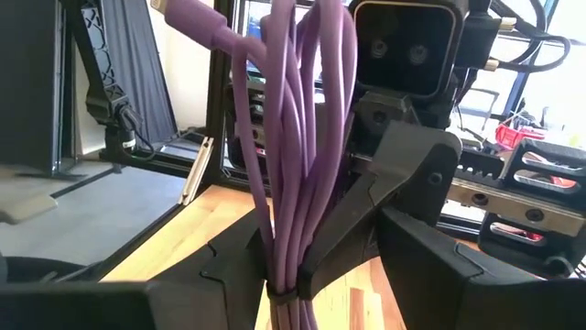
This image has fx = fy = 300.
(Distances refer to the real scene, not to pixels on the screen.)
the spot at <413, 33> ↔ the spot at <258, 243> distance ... 12.1cm.
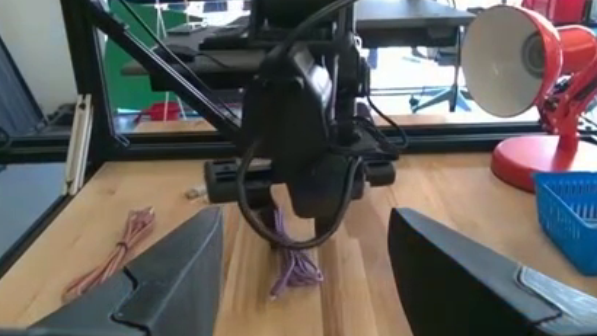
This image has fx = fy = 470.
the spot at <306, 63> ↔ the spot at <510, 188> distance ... 38.6cm.
